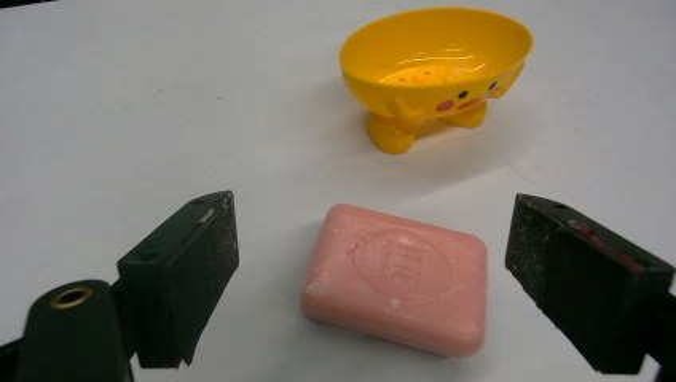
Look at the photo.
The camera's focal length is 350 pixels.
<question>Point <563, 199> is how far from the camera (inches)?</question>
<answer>8.2</answer>
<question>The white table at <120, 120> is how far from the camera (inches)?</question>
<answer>9.1</answer>
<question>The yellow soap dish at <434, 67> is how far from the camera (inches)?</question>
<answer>9.4</answer>
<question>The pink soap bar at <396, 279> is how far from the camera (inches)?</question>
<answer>5.7</answer>
